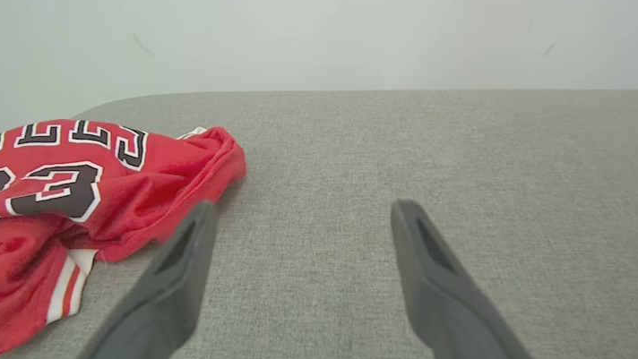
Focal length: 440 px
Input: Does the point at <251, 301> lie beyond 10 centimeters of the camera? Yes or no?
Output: yes
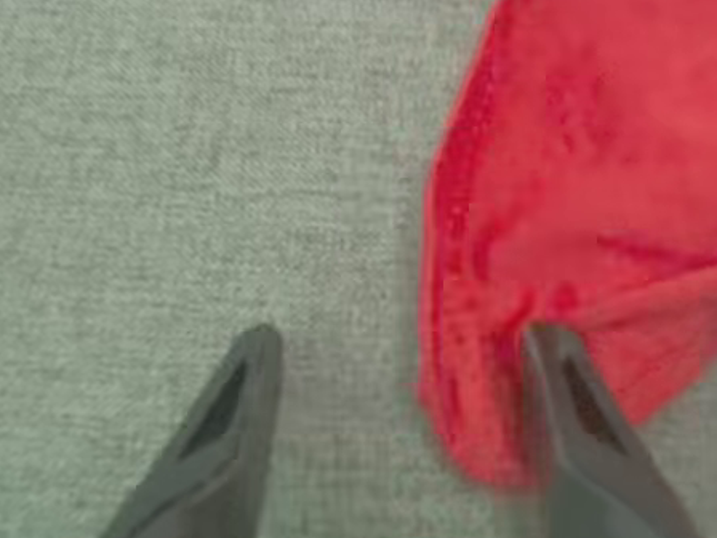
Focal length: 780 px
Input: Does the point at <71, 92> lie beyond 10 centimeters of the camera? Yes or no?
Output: yes
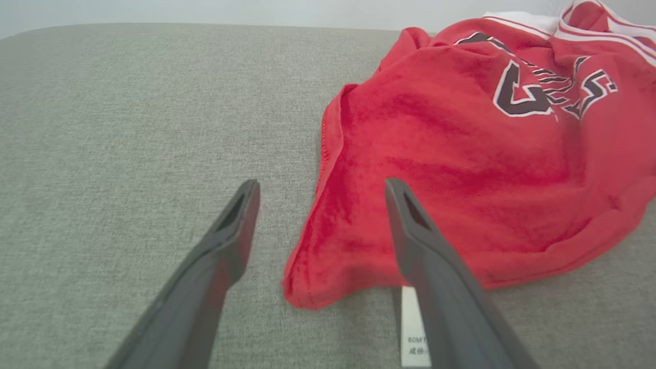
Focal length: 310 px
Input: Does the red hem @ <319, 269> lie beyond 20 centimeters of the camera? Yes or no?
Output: no
